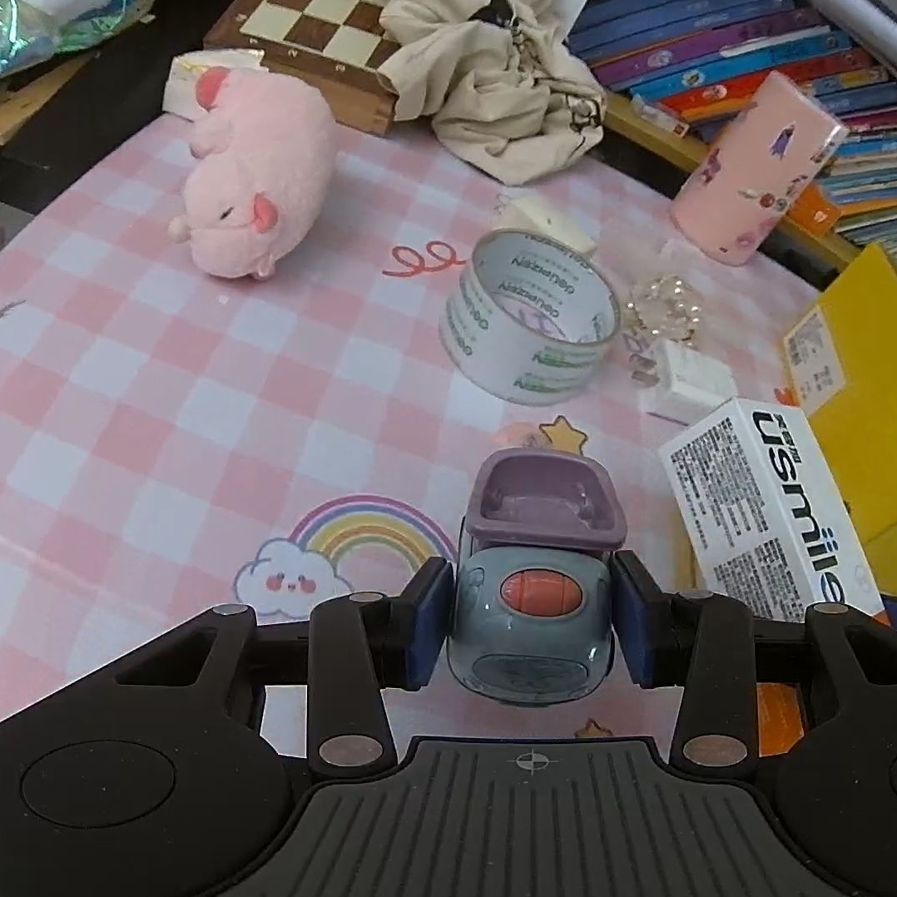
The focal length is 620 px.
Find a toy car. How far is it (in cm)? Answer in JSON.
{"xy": [534, 594], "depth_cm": 12.5}
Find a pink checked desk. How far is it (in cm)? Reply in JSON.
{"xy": [118, 361], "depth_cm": 21.4}
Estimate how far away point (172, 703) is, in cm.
6.2
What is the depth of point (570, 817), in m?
0.051
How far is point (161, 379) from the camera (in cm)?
22.0
